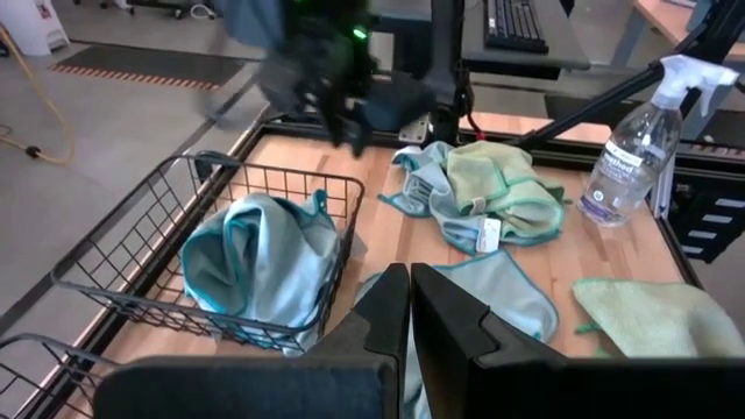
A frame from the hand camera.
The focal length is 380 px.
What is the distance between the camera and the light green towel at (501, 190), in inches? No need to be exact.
23
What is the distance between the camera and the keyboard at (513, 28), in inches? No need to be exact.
39
